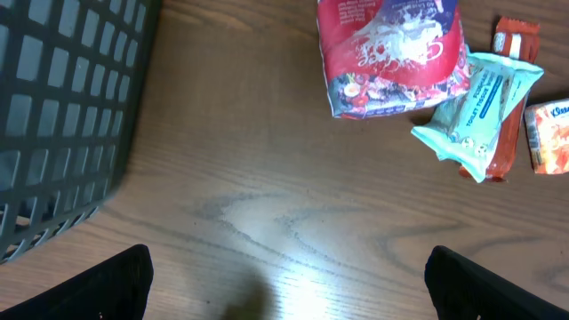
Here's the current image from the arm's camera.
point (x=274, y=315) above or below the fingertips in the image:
below
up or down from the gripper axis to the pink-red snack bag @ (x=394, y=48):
up
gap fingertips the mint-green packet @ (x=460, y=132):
259 mm
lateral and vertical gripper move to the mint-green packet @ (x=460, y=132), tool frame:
right 171 mm, down 27 mm
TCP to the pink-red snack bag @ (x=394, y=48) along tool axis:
211 mm
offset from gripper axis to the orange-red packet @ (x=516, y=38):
right 241 mm, up 55 mm
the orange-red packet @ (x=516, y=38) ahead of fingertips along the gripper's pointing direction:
255 mm
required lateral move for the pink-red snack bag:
right
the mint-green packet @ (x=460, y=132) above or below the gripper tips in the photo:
above
